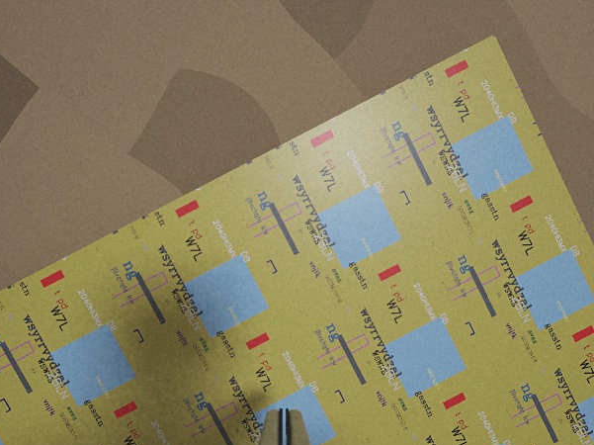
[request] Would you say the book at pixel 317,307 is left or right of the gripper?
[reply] right
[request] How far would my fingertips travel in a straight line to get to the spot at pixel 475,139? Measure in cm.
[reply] around 11.9 centimetres
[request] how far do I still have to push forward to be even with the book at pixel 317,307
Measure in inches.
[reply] around 1.5 inches
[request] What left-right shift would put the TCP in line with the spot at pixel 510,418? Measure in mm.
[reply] right 89 millimetres
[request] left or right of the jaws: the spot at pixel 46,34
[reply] left
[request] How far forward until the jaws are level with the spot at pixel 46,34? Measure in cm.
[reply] around 5.2 centimetres
